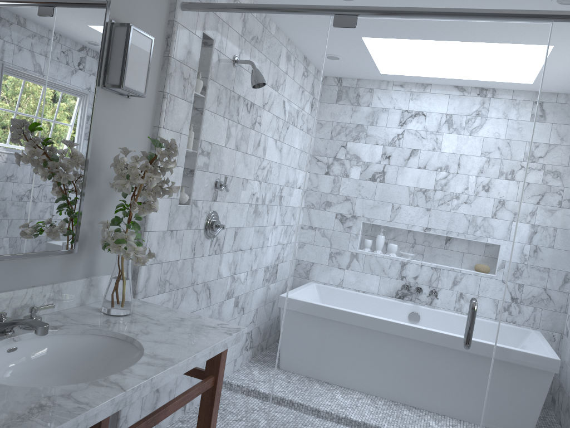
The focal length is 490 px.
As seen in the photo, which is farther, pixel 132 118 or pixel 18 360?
pixel 132 118

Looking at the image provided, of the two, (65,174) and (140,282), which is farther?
(140,282)

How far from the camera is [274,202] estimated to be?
5997 millimetres

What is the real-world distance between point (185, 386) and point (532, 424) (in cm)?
322

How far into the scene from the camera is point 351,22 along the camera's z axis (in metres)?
2.01

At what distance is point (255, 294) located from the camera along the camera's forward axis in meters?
5.48

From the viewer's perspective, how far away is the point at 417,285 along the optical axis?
5.72 meters

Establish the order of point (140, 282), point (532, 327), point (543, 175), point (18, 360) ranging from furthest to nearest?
point (543, 175)
point (532, 327)
point (140, 282)
point (18, 360)

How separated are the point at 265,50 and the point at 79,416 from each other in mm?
5924

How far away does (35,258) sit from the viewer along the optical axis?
176 cm

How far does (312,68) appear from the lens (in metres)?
7.05

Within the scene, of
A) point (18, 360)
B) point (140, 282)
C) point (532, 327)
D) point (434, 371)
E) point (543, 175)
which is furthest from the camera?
point (543, 175)

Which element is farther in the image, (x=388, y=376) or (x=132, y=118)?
(x=388, y=376)

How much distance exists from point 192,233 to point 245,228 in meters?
0.66

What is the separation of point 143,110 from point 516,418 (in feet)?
14.0

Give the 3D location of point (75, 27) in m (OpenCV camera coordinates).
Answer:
(-0.73, -0.65, 1.72)

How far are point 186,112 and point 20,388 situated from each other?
4.77 metres

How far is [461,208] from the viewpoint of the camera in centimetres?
603

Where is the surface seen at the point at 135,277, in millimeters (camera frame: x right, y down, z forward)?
(-698, 298, 2304)

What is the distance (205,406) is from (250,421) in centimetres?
270

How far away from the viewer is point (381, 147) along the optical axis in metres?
6.60

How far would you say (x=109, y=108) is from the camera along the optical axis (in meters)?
1.99

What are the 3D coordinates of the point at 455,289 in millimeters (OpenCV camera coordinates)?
(1941, 861, 5633)
